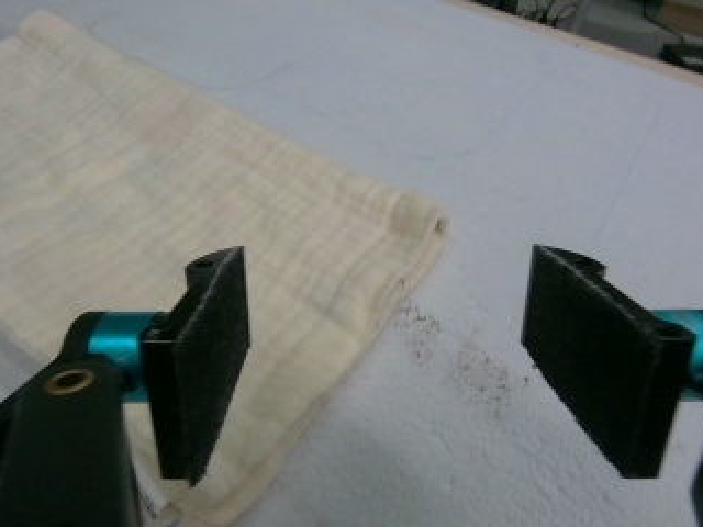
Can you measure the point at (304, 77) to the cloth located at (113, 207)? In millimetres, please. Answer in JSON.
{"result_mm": 146}
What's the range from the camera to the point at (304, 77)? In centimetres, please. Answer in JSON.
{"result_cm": 29.3}
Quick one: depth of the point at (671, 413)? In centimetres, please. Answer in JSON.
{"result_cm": 7.1}
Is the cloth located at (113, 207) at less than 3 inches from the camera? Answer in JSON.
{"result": false}
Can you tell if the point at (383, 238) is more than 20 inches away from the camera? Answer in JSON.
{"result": false}
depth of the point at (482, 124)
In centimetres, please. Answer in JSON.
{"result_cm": 27.4}
